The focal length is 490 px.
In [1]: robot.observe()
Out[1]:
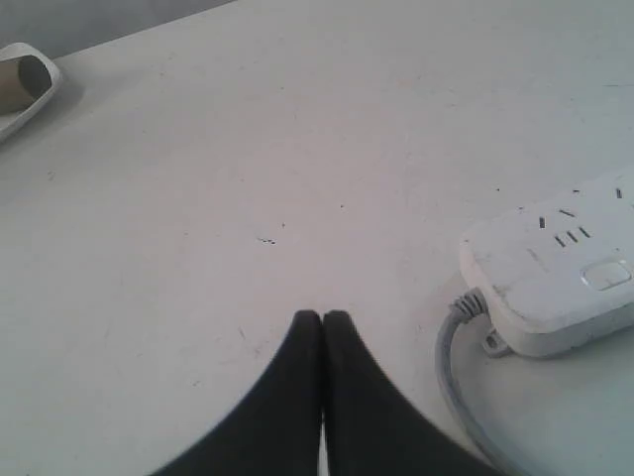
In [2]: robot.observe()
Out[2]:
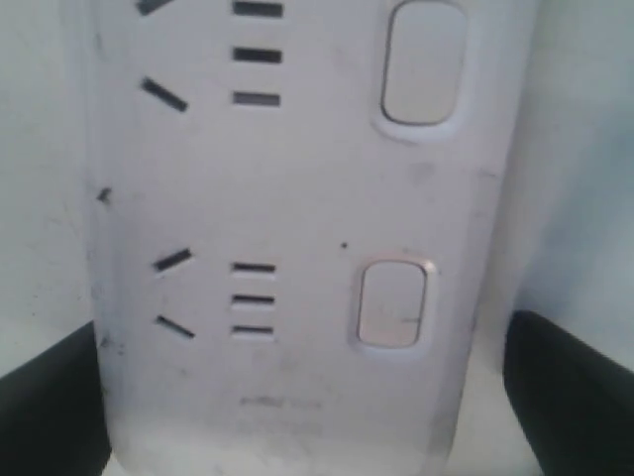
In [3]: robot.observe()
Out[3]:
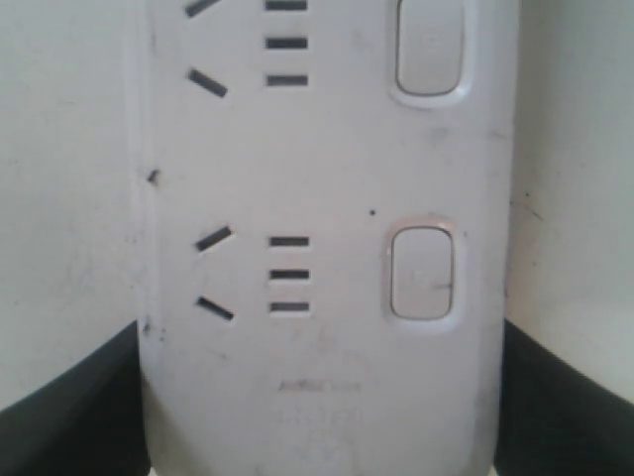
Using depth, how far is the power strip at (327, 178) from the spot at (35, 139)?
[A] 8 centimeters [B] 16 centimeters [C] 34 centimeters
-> A
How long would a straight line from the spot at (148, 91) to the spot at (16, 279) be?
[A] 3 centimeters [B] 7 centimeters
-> B
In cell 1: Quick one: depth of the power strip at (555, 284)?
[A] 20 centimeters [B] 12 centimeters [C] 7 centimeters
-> A
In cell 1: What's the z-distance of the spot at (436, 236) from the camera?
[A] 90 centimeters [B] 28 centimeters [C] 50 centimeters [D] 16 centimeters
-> B
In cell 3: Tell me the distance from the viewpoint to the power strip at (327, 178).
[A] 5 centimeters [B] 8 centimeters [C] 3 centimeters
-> B
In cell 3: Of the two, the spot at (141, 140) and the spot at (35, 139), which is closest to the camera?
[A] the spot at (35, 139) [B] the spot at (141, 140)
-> B
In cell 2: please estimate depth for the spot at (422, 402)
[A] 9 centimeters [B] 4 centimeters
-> A
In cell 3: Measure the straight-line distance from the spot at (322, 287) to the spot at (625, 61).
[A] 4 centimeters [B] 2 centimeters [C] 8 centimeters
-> C
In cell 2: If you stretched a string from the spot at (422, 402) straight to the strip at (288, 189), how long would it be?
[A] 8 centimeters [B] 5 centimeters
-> B
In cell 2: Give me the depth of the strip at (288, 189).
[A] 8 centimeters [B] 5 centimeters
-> A
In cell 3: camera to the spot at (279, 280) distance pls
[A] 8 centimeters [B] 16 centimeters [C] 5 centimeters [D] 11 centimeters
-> A
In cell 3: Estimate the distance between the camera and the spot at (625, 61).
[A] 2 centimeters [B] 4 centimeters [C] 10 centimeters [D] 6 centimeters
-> C
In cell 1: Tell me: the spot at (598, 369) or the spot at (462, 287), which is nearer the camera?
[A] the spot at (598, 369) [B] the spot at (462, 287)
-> A
